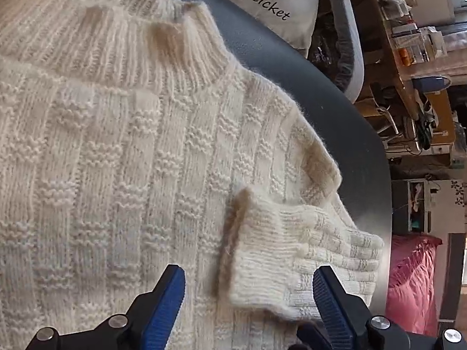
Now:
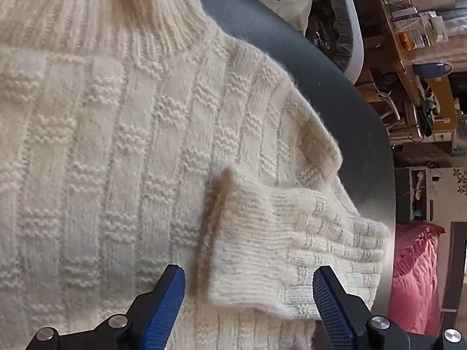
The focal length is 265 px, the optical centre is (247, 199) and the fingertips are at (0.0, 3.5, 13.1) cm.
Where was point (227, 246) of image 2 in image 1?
[245, 255]
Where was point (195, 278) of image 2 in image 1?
[217, 282]
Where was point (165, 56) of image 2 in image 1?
[194, 90]
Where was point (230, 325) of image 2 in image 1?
[243, 323]
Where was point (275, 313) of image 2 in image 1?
[282, 314]
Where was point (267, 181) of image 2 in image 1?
[276, 199]
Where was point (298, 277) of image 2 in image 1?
[302, 283]
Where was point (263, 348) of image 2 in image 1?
[270, 345]
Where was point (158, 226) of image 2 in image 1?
[188, 238]
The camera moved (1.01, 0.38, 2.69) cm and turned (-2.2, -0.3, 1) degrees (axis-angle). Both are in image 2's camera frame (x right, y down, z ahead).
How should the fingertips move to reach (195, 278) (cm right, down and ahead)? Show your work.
Same point in image 1: (217, 282)
Lens distortion: small
Corrected for the turn = (217, 282) rotated by (2.2, 0.3, -1) degrees = (220, 271)
Shift in x = 220 - 195 = 25 px
Pixels from centre = 220 - 247 = -27 px
Depth = (focal length × move right - pixels from centre × move ahead) / shift = (265 × 1.01 - (-27) × 2.69) / 25 = (267.65 - (-72.63)) / 25 = 340.28 / 25 = 13.6 cm
Right of the camera ≈ -2.8 cm
Down from the camera ≈ 4.3 cm
From the fingertips = (right, down, depth) - fingertips = (-2.8, 4.3, 13.6) - (0.0, 3.5, 13.1) = (-2.8, 0.8, 0.5) cm
Between the fingers? maybe
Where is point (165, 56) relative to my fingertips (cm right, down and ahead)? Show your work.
Same point in image 1: (194, 90)
Lens distortion: too large to triangulate
Depth by eye ≈ 11.8 cm
Right of the camera ≈ -4.3 cm
Down from the camera ≈ -7.4 cm
From the fingertips = (right, down, depth) - fingertips = (-4.3, -7.4, 11.8) - (0.0, 3.5, 13.1) = (-4.3, -10.9, -1.3) cm
Between the fingers? no
